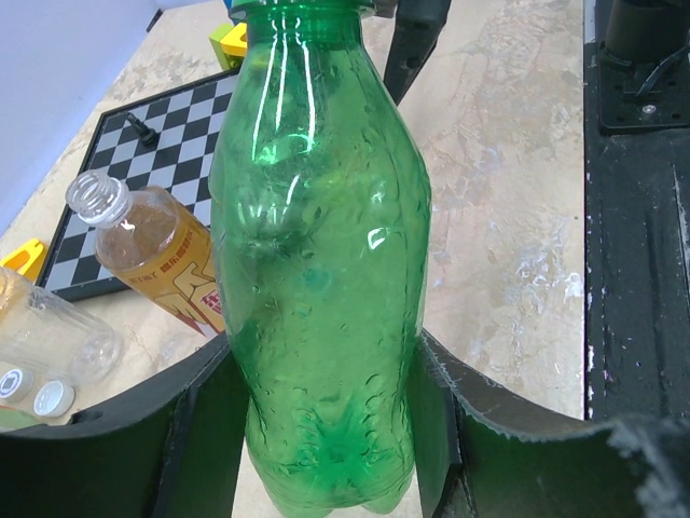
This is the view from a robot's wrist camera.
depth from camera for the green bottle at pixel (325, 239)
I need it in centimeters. about 8.7 cm
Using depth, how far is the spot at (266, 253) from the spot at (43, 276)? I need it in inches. about 19.6 in
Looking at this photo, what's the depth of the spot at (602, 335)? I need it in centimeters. about 28.7 cm
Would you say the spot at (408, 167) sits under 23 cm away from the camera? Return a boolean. true
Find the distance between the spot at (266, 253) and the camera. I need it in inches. about 3.4 in
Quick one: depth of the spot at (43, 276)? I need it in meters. about 0.463 m
